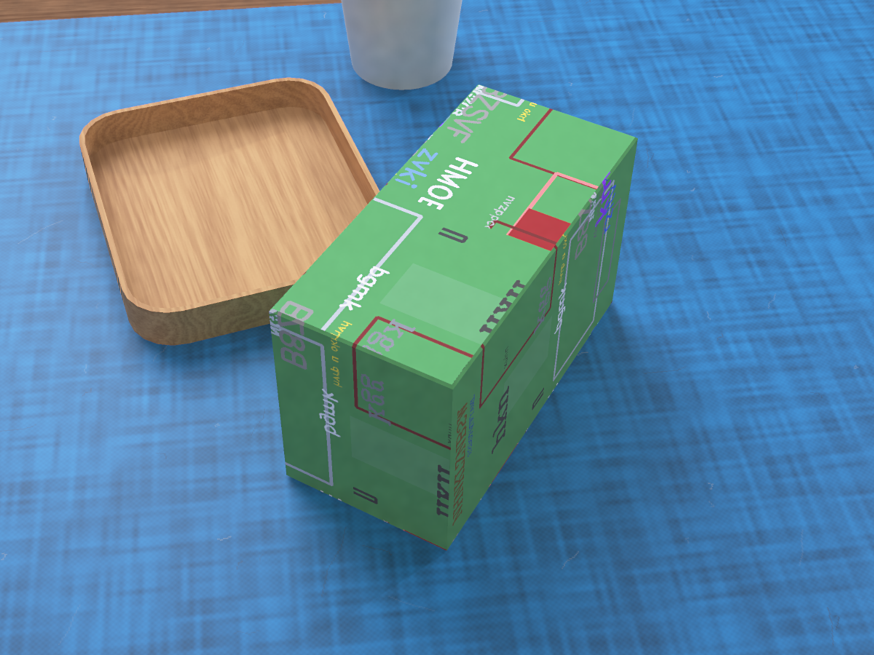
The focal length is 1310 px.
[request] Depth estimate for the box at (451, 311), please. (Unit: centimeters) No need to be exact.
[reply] 37
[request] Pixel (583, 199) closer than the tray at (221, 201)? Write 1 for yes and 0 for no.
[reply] 1
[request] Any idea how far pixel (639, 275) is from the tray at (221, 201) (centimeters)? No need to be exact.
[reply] 17
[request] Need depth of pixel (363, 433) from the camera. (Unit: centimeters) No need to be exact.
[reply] 39
